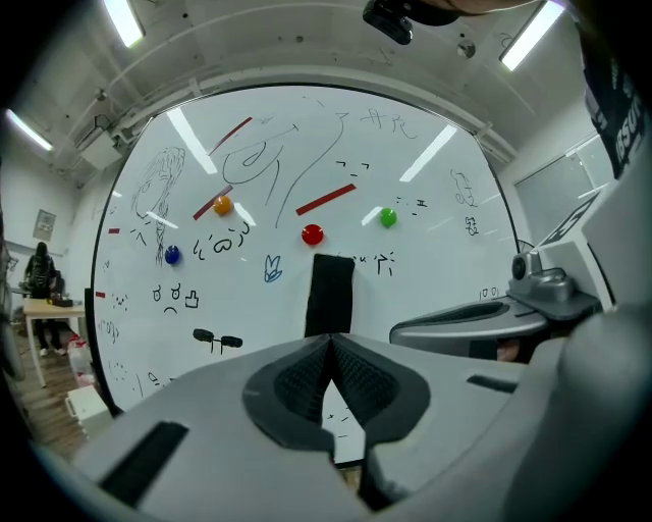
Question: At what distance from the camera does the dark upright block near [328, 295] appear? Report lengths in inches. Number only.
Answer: 7.9

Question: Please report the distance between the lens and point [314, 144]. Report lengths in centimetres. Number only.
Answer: 24.5

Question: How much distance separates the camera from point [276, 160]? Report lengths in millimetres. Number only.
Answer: 230

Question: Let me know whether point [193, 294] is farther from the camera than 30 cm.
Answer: Nope

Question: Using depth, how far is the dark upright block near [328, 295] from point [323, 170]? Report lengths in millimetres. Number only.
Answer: 201

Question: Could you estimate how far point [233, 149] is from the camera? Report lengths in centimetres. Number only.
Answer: 22.5

